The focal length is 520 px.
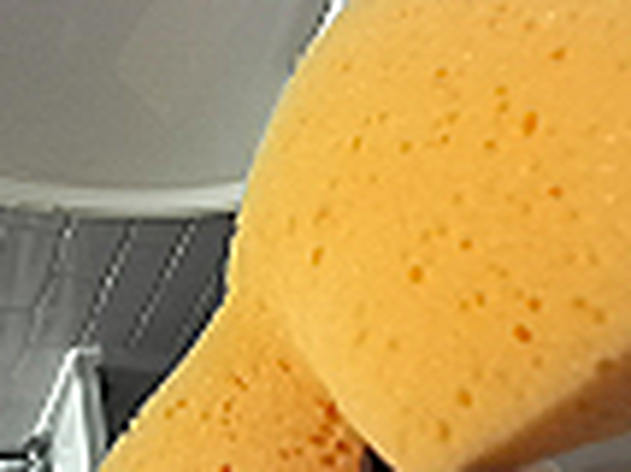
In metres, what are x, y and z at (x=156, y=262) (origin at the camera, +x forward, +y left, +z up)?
(0.796, 0.244, -0.041)

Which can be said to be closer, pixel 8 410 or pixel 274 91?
pixel 274 91

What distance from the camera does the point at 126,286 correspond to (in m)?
0.803

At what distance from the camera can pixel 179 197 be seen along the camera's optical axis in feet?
1.165

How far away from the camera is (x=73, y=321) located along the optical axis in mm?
809

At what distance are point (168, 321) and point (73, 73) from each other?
0.651 m

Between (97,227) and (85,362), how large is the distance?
272 mm

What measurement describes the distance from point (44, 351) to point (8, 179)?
602 mm

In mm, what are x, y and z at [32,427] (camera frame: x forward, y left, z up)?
(942, 513, -348)

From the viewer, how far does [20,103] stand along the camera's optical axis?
12.07 inches

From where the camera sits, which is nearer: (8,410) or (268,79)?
(268,79)

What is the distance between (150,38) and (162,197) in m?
0.103

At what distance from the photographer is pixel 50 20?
0.290 metres

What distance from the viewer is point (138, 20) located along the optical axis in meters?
0.300

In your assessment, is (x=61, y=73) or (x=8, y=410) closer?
(x=61, y=73)

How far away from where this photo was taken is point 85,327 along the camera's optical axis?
83.1 cm

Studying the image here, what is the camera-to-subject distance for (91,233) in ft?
2.328

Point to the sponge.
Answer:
(504, 215)
